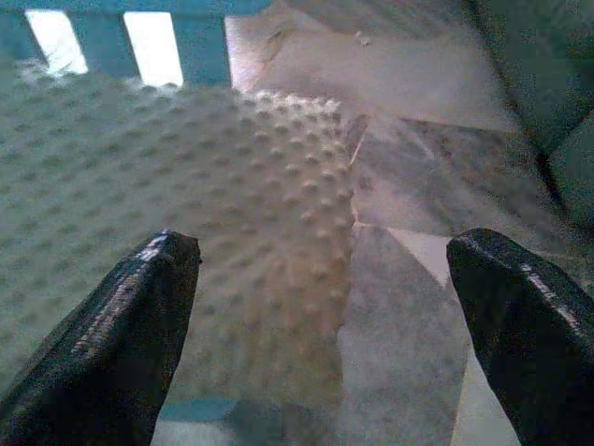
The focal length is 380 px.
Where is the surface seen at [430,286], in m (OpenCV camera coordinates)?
(0.235, 0.112, 0.667)

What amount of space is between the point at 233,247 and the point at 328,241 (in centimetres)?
6.4

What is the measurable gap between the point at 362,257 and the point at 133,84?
1.631 feet

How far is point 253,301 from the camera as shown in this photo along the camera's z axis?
23.6cm

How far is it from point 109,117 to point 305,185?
0.512 ft

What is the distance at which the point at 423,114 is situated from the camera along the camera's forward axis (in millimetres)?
870

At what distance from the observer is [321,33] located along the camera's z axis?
1015 mm

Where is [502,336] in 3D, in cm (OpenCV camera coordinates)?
(4.3, 2.4, 8.0)

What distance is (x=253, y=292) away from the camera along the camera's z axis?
0.238 m

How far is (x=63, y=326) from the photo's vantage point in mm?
63

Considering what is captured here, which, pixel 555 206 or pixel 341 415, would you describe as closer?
pixel 341 415

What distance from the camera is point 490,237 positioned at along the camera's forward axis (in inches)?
3.51

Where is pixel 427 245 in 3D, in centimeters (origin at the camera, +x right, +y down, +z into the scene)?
(24.3, 4.3, 70.8)

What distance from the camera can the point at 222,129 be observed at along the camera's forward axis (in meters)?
0.288

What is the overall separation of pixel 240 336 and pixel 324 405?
0.066 m

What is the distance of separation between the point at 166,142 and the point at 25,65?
0.145 meters

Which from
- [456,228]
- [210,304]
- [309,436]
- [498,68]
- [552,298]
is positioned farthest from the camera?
[498,68]

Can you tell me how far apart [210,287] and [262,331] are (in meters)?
0.043

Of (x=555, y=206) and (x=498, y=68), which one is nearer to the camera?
(x=555, y=206)

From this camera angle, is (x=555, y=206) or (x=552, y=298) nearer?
(x=552, y=298)

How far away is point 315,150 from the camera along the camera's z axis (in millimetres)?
292

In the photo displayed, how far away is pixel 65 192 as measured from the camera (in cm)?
26.2

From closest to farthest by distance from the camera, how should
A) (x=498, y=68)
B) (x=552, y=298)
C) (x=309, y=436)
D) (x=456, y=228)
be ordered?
(x=552, y=298)
(x=309, y=436)
(x=456, y=228)
(x=498, y=68)
